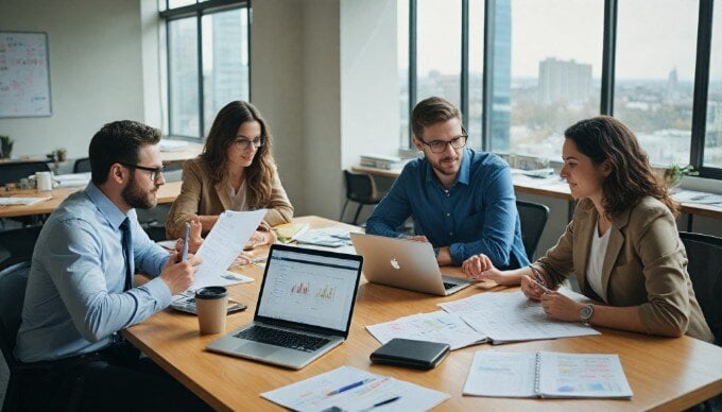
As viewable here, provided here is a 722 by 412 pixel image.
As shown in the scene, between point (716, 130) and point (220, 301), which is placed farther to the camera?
point (716, 130)

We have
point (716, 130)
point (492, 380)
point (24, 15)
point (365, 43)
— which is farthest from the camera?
point (24, 15)

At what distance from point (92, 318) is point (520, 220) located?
6.24 feet

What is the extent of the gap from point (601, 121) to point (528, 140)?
3660 mm

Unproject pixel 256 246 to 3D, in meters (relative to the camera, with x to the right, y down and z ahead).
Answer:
(-0.43, 0.17, 3.05)

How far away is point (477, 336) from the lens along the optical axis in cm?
193

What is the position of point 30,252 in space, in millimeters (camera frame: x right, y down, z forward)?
(-1554, 217, 3471)

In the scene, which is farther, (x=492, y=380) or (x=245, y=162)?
(x=245, y=162)

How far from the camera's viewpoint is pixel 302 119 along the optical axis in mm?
6930

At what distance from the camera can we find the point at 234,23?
831 centimetres

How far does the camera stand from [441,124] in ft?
9.35

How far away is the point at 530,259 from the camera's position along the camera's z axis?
3.12 meters

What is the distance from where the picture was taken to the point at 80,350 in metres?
2.12

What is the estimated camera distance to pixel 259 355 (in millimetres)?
1822

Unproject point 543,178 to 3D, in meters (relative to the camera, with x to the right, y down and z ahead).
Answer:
(1.27, -0.19, 5.15)

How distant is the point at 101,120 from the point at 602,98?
20.4ft

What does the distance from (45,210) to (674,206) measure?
10.7ft

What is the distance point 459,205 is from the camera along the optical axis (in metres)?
2.98

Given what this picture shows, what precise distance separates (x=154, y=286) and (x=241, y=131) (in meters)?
1.38

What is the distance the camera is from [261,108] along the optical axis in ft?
22.3

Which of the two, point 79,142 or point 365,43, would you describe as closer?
point 365,43

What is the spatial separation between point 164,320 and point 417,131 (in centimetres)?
130

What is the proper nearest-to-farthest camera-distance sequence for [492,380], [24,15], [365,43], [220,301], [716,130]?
[492,380] → [220,301] → [716,130] → [365,43] → [24,15]
